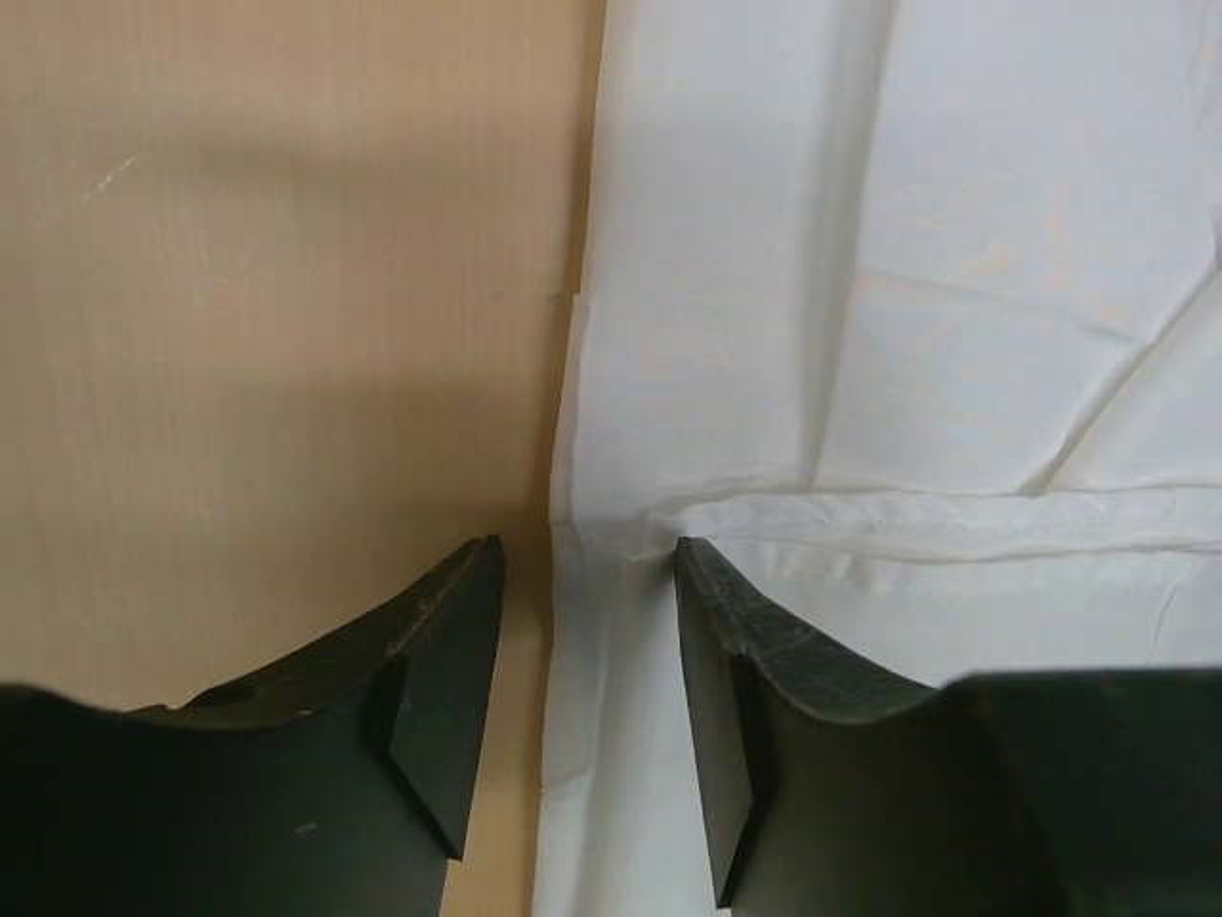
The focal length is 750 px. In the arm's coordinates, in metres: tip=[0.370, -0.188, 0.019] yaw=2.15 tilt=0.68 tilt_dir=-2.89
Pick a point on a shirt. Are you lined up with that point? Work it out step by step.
Shirt: pixel (879, 287)
Spot straight below the gripper: (587, 552)
Offset right in the image ≈ 0.056 m
Offset up in the image ≈ 0.052 m
Image right, in the arm's axes = (cos(yaw), sin(yaw)) = (cos(2.15), sin(2.15)) = (-0.547, 0.837)
Image up, in the arm's axes = (-sin(yaw), cos(yaw)) = (-0.837, -0.547)
Move = offset right · image right + offset up · image up = 0.056 · (-0.547, 0.837) + 0.052 · (-0.837, -0.547) = (-0.074, 0.018) m
Goal = tip + move = (0.370, -0.188) + (-0.074, 0.018) = (0.296, -0.170) m
Distance to move = √((-0.074)² + 0.018²) = 0.076 m
Lined up (within 0.02 m)? 0.076 ≥ 0.02, so no
